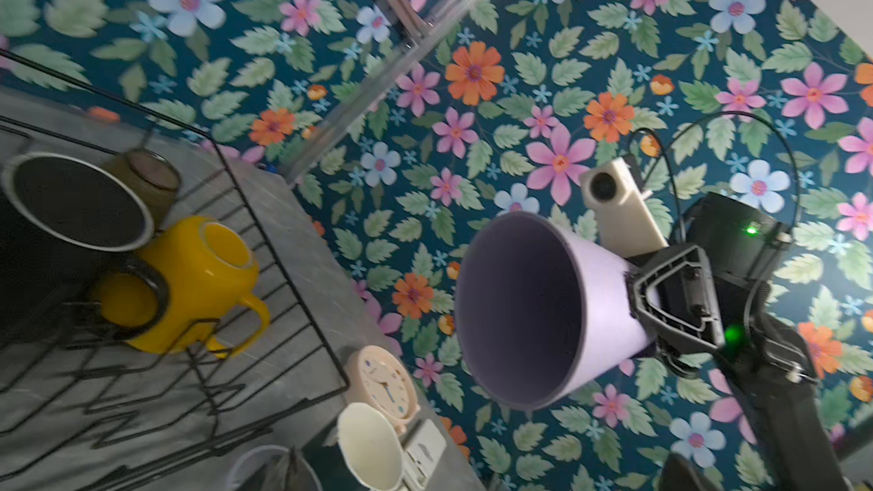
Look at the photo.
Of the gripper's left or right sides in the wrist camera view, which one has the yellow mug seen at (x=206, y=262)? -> Left
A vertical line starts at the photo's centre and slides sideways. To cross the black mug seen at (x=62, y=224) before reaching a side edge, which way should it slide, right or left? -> Left
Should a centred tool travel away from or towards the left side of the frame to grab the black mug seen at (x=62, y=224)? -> Towards
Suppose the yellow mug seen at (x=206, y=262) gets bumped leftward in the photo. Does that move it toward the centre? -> No
